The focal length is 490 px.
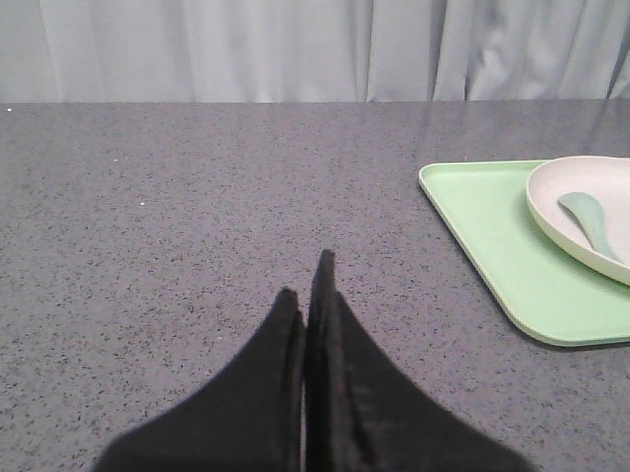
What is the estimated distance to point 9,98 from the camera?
668mm

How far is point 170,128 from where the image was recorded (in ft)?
2.071

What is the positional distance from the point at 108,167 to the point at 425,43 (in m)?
0.476

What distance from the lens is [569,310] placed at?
14.99 inches

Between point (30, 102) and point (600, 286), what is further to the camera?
point (30, 102)

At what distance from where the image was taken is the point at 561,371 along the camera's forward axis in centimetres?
33.6

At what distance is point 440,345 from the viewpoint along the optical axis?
34.8cm

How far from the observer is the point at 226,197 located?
19.60 inches

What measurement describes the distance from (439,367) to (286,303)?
252 millimetres

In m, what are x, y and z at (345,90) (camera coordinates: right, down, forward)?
(0.047, -0.223, 0.739)

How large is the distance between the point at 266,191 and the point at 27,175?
25.3 cm

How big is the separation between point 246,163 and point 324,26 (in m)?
0.257

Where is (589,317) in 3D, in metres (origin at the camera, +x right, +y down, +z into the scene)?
(0.209, 0.062, 0.376)

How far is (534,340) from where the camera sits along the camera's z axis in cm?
35.8

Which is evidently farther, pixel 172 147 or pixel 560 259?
pixel 172 147

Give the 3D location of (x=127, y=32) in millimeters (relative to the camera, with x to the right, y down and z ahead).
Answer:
(-249, -271, 641)

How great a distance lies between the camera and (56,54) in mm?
643

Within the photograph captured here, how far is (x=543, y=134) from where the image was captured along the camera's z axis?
2.220ft

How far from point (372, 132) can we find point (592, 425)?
0.444 metres

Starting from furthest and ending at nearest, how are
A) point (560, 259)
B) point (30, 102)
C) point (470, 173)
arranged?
1. point (30, 102)
2. point (470, 173)
3. point (560, 259)

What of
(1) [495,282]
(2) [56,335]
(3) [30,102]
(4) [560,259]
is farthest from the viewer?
(3) [30,102]

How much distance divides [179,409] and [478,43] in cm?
79.2
